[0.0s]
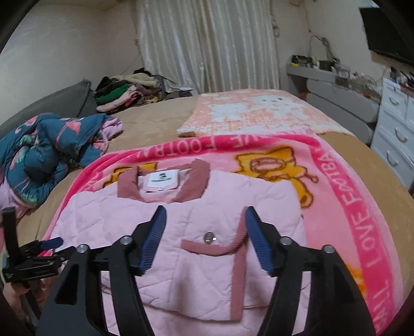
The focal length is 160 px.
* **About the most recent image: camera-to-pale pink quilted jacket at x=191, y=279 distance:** 146 mm
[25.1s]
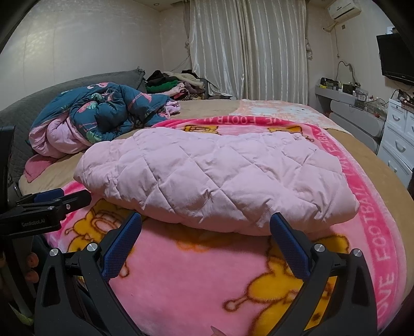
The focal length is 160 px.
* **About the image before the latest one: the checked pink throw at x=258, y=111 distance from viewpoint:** 754 mm
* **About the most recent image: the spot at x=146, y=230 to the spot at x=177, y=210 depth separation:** 37 mm
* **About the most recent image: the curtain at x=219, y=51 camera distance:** 2235 mm
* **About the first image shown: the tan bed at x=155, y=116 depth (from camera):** 1009 mm
